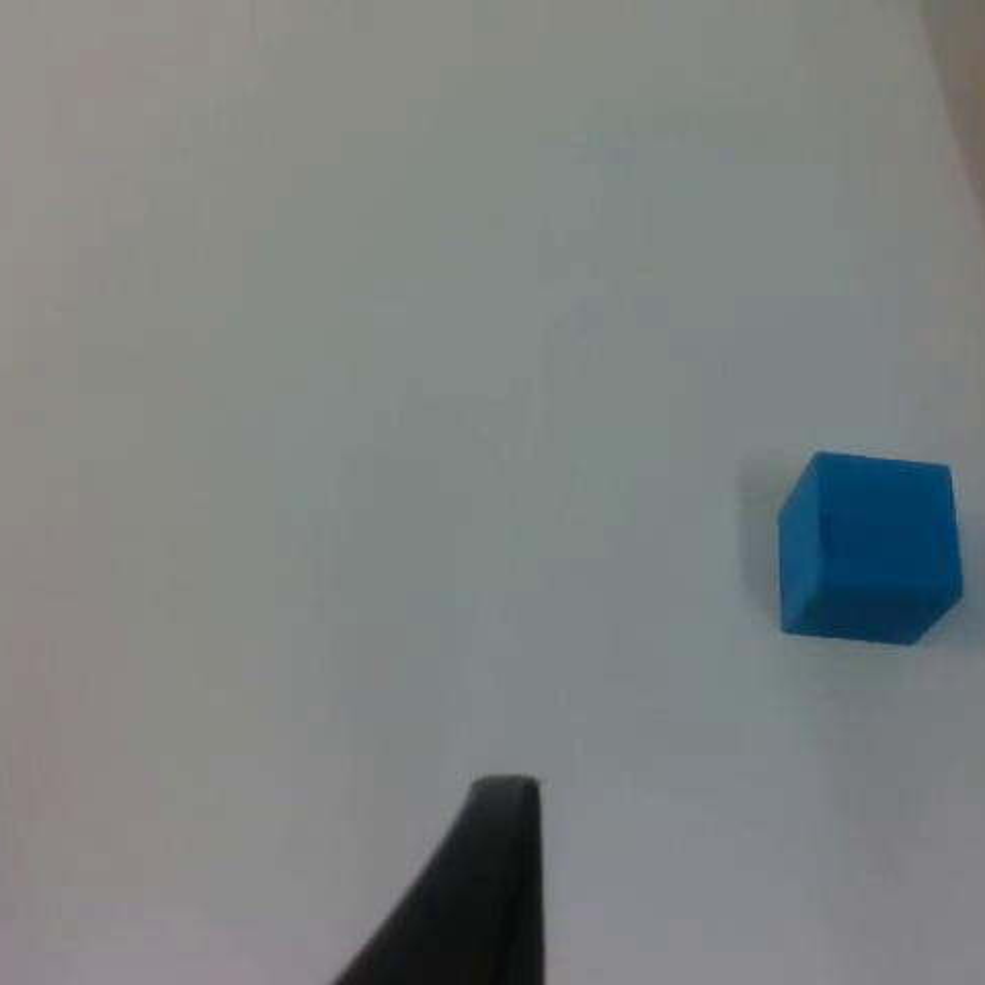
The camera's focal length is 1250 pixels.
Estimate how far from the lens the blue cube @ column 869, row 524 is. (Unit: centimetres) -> 42.6 centimetres
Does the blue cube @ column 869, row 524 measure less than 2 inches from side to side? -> no
